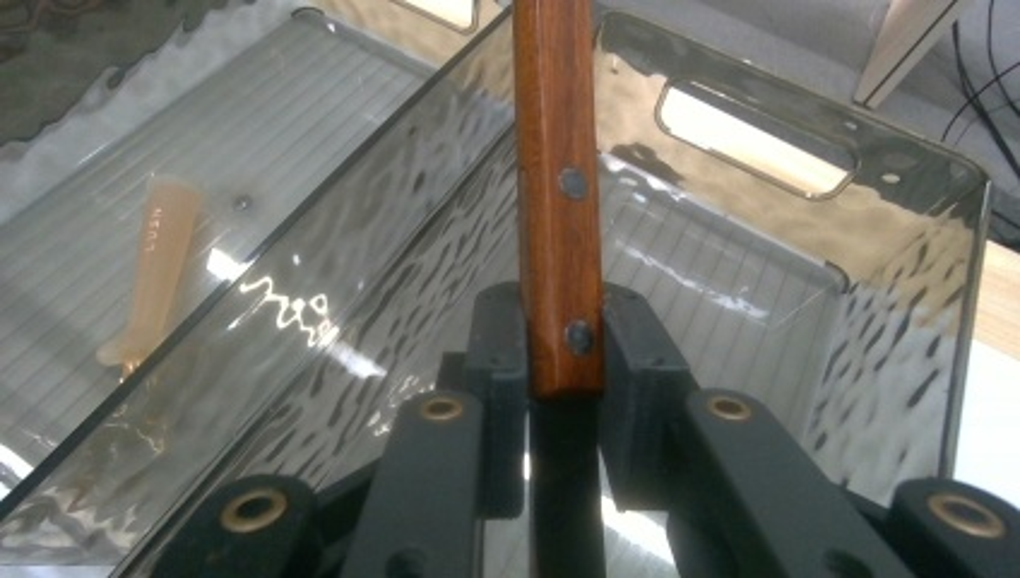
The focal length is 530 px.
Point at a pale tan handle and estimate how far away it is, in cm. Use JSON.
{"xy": [174, 198], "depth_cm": 21.6}
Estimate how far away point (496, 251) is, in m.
0.233
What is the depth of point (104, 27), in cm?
22.3
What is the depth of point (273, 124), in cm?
26.2
